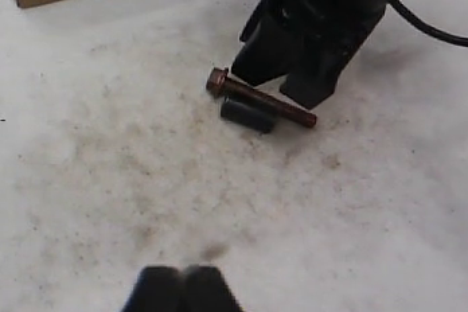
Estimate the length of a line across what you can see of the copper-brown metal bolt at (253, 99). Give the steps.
Actual size: about 7.2 cm
Edges: (208, 77), (308, 127)
Apparent size = sqrt((308 - 208)^2 + (127 - 77)^2) = 112 px
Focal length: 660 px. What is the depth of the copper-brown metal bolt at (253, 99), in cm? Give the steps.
Distance from the camera = focal length * actual size / apparent size = 660 * 7.2 / 112 = 42.4 cm
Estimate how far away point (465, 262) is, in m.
0.389
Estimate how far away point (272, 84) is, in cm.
44.2
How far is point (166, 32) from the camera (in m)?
0.453
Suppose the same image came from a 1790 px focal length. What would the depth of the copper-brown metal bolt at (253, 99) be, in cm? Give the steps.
Distance from the camera = focal length * actual size / apparent size = 1790 * 7.2 / 112 = 115.1 cm
